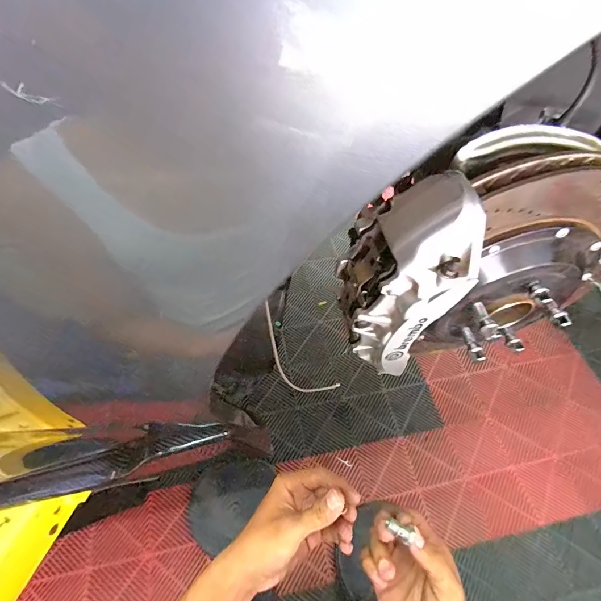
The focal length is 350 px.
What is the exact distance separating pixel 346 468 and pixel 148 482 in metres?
0.72

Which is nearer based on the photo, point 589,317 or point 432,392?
point 432,392

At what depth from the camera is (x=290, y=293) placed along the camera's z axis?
5.421 ft

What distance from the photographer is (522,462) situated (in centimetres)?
134.3

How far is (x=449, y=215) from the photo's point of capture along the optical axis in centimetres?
33.2

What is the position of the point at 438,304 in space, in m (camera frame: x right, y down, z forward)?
(0.143, 0.004, 0.363)

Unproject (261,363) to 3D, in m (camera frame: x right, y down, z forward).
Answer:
(-0.166, 0.270, 1.495)

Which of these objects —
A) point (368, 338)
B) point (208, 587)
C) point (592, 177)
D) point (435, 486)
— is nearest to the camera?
point (208, 587)

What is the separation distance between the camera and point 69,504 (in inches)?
20.51

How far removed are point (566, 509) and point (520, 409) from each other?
0.36 meters

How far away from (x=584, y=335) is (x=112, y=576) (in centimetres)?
237.7

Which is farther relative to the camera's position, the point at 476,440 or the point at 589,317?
the point at 589,317

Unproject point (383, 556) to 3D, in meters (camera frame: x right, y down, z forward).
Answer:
(0.071, 0.220, 0.302)

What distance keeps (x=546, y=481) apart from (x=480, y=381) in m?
0.41

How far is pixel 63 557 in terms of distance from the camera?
1101 millimetres

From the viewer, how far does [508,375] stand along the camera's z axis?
148.5 centimetres

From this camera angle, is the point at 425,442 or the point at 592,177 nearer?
the point at 592,177

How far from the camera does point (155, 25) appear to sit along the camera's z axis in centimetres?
42.8

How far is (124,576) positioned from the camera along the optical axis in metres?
1.17

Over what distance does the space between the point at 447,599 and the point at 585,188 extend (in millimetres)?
396

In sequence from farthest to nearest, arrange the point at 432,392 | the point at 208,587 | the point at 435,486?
the point at 432,392
the point at 435,486
the point at 208,587

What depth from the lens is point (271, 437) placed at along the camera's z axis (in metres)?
1.42

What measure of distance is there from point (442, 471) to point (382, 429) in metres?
0.26
